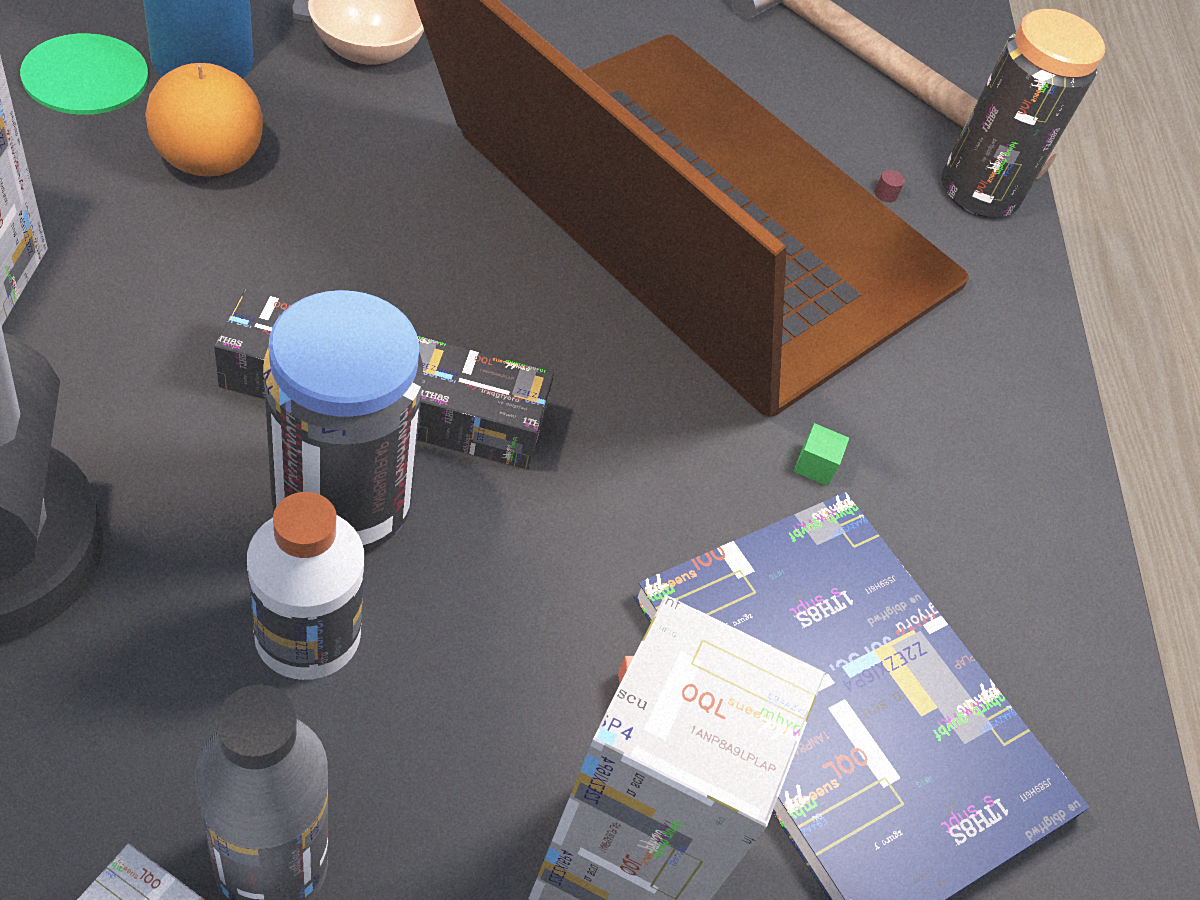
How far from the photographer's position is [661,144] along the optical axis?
69.4cm

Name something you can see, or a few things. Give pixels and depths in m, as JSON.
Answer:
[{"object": "bowl", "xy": [367, 28], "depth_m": 1.025}, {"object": "jar", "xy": [1022, 112], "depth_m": 0.938}]

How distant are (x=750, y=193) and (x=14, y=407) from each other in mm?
564

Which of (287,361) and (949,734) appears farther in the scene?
(949,734)

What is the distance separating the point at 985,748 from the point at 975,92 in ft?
2.09

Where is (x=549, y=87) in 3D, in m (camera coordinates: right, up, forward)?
(-0.030, 0.214, 0.754)

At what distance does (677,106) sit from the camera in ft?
3.35

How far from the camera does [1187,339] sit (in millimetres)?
2144

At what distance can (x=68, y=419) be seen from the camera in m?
0.77

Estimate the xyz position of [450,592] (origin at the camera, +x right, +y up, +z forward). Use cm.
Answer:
(-8.7, -8.3, 74.0)

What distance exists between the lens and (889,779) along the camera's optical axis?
699 millimetres

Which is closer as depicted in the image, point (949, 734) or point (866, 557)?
point (949, 734)

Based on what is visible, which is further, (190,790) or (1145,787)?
(1145,787)

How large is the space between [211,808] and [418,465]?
304 millimetres

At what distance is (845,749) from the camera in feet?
2.31

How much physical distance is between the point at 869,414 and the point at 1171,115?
6.582ft

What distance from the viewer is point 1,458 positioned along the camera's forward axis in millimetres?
601

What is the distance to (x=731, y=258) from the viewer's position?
2.335 ft
